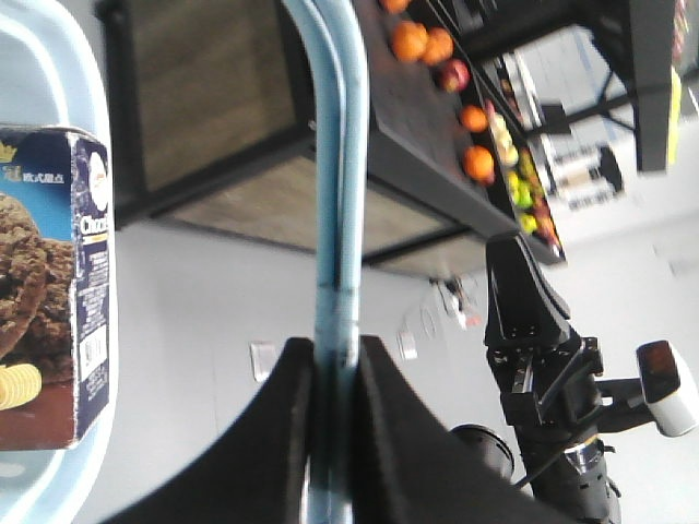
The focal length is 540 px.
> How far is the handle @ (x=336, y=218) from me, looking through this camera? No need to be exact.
It's roughly 0.10 meters from the lens.
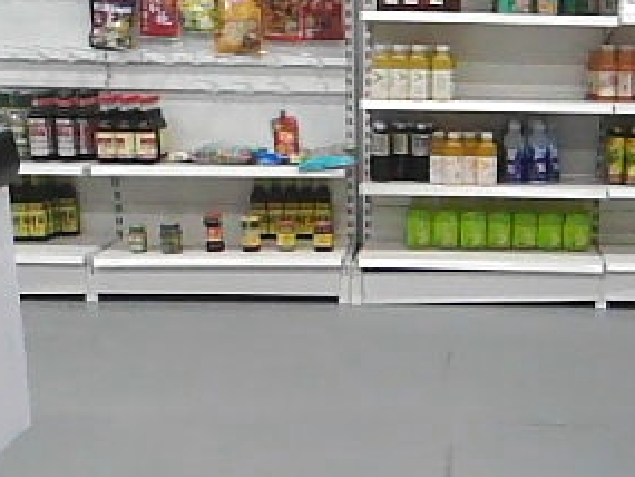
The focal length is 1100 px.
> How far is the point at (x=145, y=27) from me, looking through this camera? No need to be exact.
It's roughly 4.21 meters from the lens.
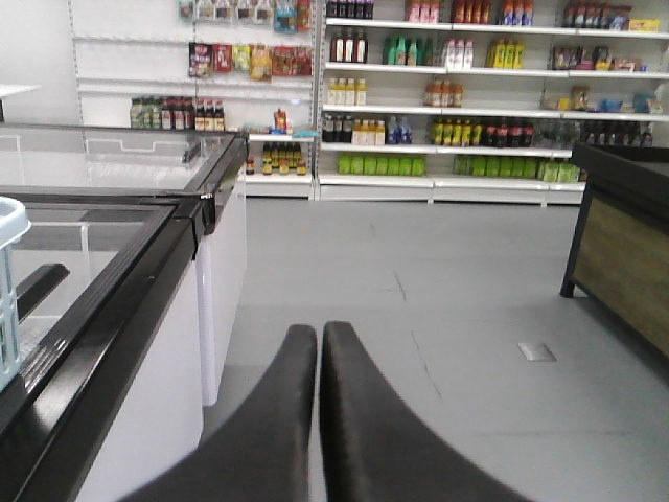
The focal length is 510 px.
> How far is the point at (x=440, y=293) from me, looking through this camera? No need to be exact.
It's roughly 2.51 meters from the lens.
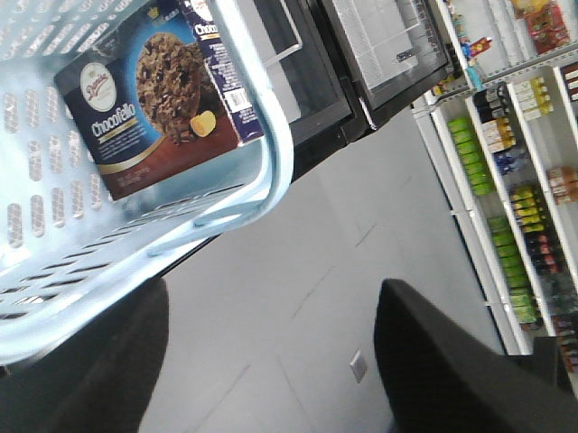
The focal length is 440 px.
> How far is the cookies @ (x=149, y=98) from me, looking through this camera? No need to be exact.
It's roughly 0.34 meters from the lens.
